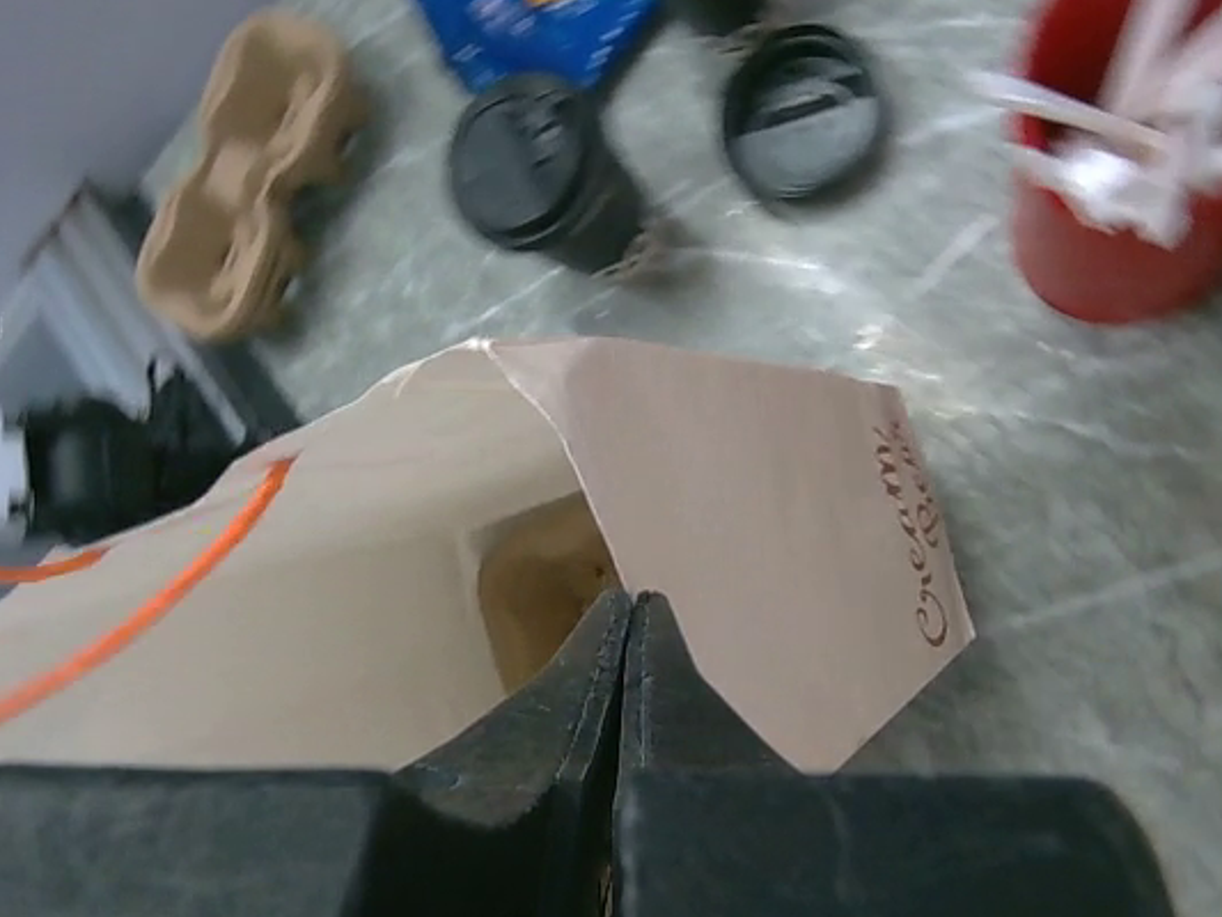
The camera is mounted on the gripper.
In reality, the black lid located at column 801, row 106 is 9 centimetres wide.
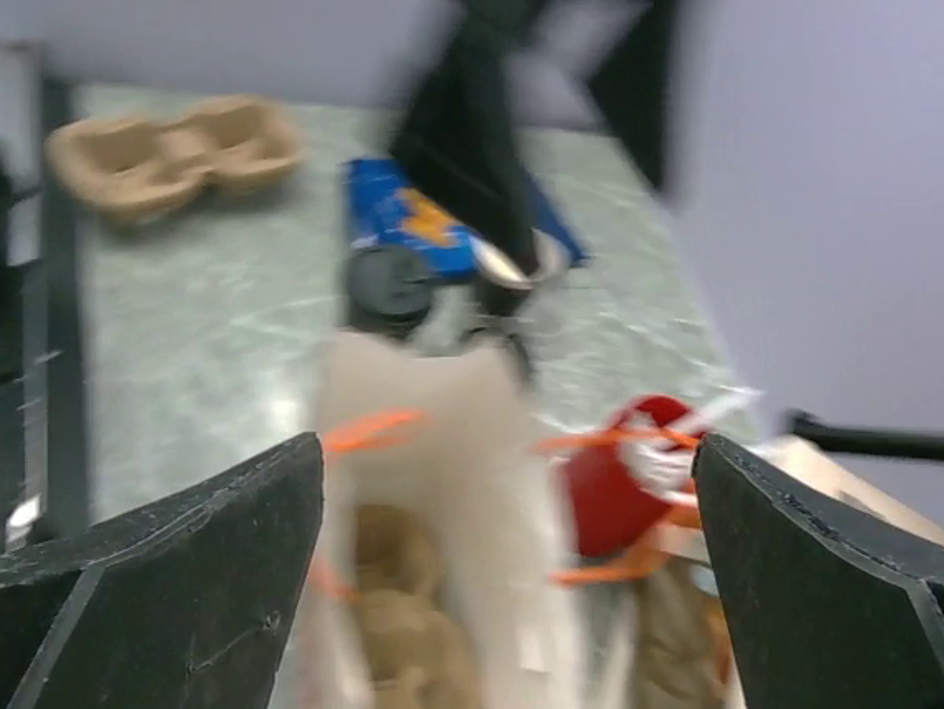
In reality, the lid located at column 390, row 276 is 7 centimetres wide.
